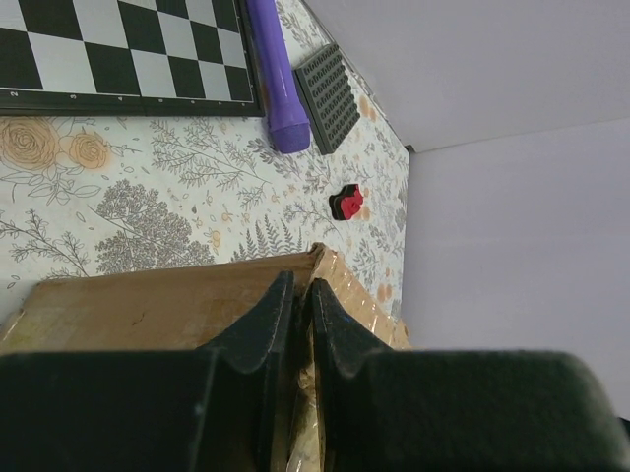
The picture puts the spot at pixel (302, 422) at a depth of 12.8 centimeters.
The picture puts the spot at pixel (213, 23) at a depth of 37.4 centimeters.
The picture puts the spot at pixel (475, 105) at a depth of 78.3 centimeters.
